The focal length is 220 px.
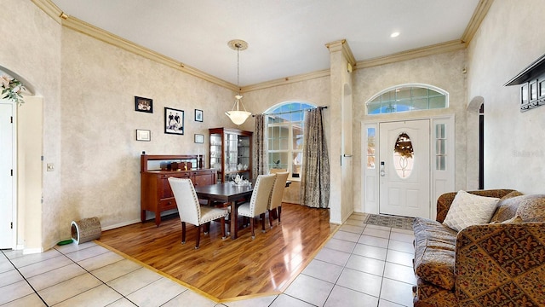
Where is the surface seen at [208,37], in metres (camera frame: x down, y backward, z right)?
(-1.93, -3.73, -1.08)

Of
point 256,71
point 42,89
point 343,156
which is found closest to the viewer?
point 42,89

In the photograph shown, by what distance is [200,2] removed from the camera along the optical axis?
2857 mm

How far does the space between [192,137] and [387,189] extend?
4.34 metres

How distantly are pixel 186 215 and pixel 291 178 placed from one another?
10.6ft

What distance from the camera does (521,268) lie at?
1.24m

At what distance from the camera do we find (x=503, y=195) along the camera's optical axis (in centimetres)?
227

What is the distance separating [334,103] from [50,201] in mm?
4483

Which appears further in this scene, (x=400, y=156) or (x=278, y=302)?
(x=400, y=156)

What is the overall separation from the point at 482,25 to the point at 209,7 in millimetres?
3747

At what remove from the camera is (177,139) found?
4.75 meters

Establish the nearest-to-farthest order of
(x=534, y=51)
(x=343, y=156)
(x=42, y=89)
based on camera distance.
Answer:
(x=534, y=51), (x=42, y=89), (x=343, y=156)

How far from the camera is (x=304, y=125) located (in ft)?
18.1

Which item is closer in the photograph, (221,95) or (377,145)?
(377,145)

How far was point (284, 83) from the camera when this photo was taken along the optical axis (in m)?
5.75

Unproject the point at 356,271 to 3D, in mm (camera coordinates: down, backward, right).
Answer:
(1278, -2408, 909)

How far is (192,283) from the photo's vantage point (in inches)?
86.1

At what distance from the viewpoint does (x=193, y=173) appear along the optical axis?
14.6ft

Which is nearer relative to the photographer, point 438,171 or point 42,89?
point 42,89

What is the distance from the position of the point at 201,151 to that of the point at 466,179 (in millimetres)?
5294

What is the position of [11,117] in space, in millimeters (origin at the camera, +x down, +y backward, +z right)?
(-460, -2822, -3314)

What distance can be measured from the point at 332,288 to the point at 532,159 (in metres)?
2.10

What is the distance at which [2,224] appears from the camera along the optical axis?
285 centimetres
